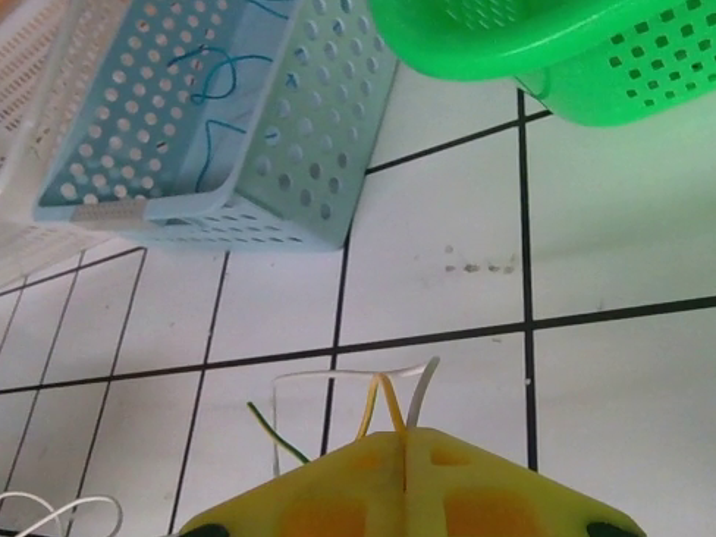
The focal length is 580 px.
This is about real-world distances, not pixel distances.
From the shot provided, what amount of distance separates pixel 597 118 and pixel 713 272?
2.88 inches

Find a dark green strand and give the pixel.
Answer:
[273, 432]

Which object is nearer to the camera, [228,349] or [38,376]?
[228,349]

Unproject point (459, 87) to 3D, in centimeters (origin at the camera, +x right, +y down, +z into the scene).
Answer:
(5.3, -9.5, 29.8)

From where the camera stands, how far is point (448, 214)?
272 millimetres

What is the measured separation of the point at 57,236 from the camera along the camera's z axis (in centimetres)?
45.2

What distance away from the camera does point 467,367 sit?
0.776 feet

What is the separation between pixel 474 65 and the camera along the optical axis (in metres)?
0.164

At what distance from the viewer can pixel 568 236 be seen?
9.02 inches

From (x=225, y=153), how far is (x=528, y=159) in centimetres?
23.7

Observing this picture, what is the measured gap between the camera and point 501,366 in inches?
8.96

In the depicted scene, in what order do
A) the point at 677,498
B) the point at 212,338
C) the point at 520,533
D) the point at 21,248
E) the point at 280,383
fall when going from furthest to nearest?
the point at 21,248 → the point at 212,338 → the point at 280,383 → the point at 677,498 → the point at 520,533

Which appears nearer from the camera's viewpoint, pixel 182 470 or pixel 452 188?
pixel 452 188

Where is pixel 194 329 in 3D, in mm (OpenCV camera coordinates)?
(-100, 37, 364)

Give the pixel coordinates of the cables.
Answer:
(393, 398)

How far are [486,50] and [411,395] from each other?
5.75 inches

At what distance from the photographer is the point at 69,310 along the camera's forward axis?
481 millimetres

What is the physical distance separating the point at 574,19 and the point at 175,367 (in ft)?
0.991

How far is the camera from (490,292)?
0.242 m
